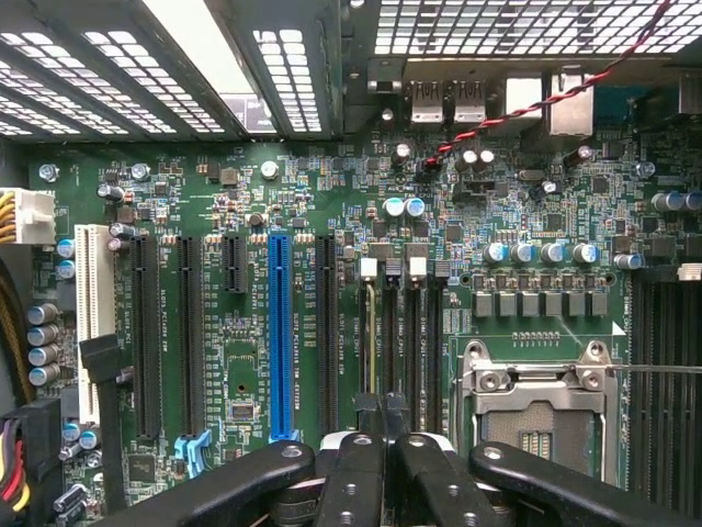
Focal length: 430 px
In the real scene, point <99, 290> and point <151, 440> are separated by 7 centimetres, point to point.
Relative to the camera, point <419, 164> sits at a depth of 19 centimetres.
The z-distance from the camera to point <473, 257> is 20 centimetres.
The camera sees point <335, 155> at a depth of 20 centimetres.
